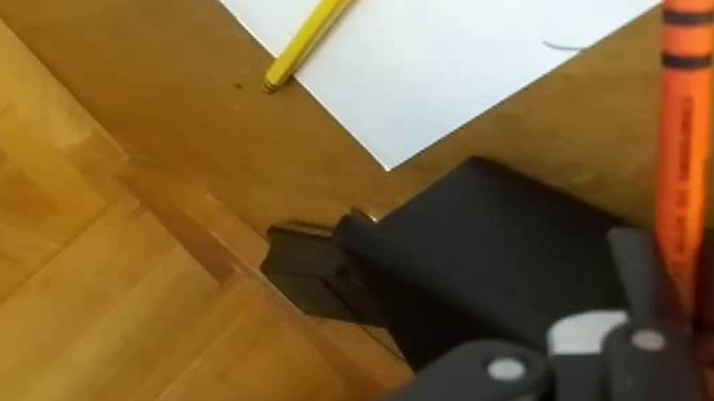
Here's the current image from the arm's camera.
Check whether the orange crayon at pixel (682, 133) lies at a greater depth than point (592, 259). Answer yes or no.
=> No.
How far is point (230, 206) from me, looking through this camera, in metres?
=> That's 0.62 metres.
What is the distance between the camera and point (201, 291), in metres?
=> About 0.75 metres from the camera.
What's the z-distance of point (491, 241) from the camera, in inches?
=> Roughly 11 inches from the viewpoint.
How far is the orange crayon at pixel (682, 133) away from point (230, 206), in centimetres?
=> They're about 49 centimetres apart.
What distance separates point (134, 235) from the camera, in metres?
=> It's roughly 0.73 metres from the lens.
